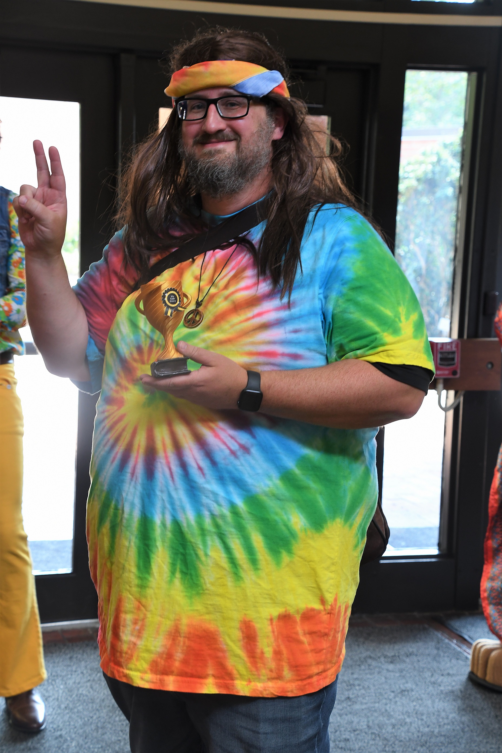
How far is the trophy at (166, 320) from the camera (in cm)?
274.0
